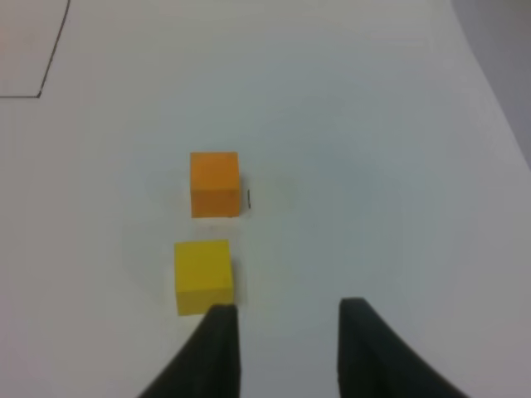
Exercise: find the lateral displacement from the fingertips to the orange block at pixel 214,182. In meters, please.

Best guess: 0.042 m left.

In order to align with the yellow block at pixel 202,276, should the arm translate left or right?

I'd say left.

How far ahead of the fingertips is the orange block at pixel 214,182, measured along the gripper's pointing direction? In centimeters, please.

27.1 cm forward.

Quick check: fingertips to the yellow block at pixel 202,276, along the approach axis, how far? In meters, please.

0.202 m.

